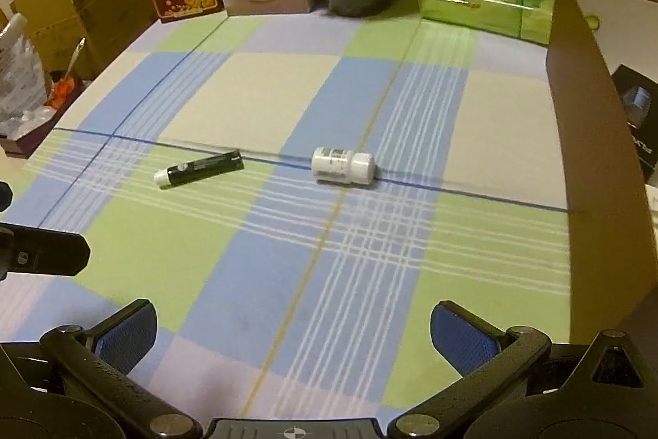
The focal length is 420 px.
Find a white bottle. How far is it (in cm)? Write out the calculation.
Position in the image: (330, 165)
Edge pixels: (311, 162), (374, 170)
Span in the image = √((374 − 311)² + (170 − 162)²) = 64 px
Actual span ≈ 5.1 cm
Depth = focal length × actual span / span in the image = 420 × 5.1 / 64 = 33.5 cm
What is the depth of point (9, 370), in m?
0.06
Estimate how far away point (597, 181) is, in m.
0.22
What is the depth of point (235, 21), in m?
0.58
